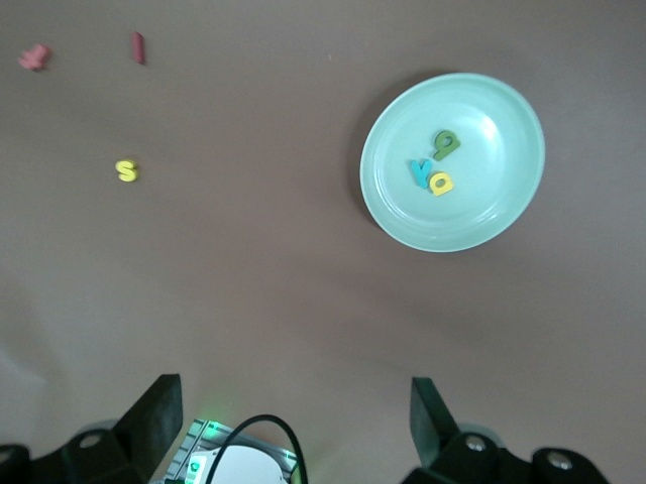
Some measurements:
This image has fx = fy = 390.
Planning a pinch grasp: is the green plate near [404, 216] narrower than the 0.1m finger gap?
No.
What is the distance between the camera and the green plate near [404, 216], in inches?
Roughly 18.5in.
